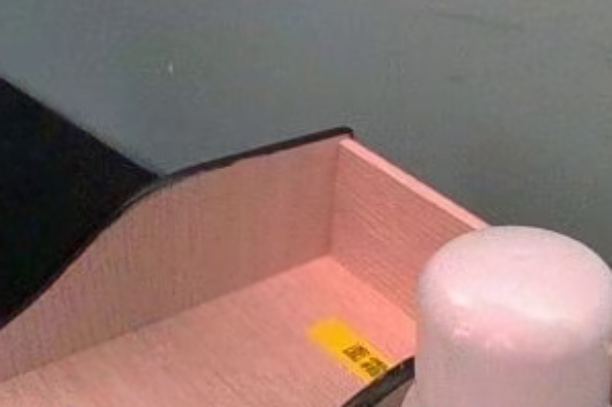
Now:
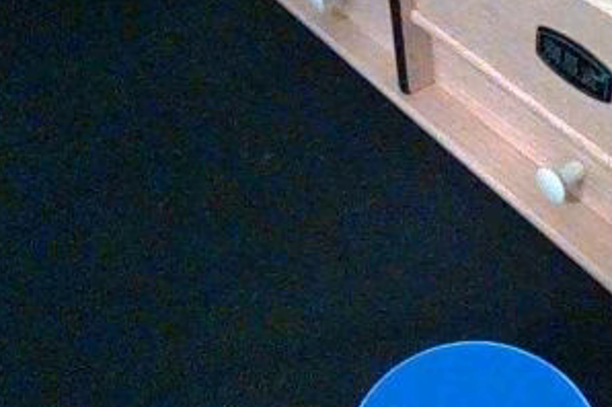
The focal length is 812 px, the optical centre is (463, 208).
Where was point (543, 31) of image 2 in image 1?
out of view
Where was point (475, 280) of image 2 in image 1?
out of view
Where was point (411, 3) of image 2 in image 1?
out of view
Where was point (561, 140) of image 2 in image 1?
out of view
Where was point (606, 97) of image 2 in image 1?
out of view
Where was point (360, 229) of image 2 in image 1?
out of view
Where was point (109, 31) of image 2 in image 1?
out of view
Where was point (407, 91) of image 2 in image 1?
out of view
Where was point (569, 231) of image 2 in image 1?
out of view
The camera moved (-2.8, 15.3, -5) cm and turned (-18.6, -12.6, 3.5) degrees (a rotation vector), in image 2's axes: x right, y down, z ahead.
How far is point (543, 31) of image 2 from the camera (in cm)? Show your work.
In image 1: out of view, so can't triangulate
Depth by eye ≈ 22.8 cm
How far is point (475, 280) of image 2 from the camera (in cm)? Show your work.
In image 1: out of view, so can't triangulate
Depth by eye ≈ 26.3 cm
